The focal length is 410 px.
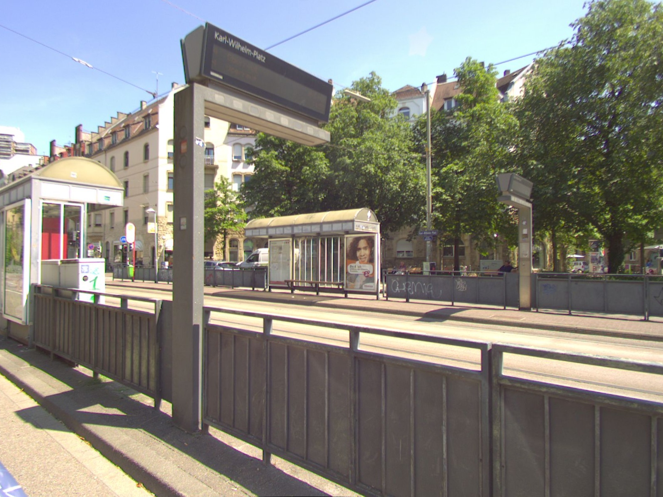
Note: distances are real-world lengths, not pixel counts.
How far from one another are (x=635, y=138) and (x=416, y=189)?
11353 mm

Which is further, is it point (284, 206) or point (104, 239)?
point (104, 239)

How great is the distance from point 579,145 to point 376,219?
1080cm

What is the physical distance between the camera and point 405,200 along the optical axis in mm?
23928

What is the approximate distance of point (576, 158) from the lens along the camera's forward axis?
59.5ft

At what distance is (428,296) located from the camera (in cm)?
1243

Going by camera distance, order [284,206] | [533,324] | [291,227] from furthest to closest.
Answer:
[284,206], [291,227], [533,324]

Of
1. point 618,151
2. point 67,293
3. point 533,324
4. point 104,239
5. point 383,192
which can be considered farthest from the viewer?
point 104,239

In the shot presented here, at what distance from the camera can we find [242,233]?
45.2 m

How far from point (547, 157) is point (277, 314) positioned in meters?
17.1

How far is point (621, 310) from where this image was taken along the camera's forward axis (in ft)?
31.5

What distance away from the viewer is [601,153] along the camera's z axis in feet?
67.7

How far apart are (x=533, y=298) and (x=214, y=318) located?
8089 mm

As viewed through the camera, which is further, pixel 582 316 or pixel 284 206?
pixel 284 206

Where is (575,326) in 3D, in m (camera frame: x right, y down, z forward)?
(4.77, 1.48, 8.42)

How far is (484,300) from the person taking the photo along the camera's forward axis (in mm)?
11457

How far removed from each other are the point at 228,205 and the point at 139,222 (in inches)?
464

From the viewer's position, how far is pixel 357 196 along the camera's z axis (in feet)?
94.9

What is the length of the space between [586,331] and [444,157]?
1977 centimetres

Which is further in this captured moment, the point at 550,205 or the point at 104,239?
the point at 104,239

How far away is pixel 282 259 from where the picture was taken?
16135mm

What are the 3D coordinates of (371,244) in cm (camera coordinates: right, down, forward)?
(130, -14, 1360)

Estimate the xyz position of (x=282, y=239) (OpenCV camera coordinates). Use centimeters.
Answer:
(-195, -34, 1615)
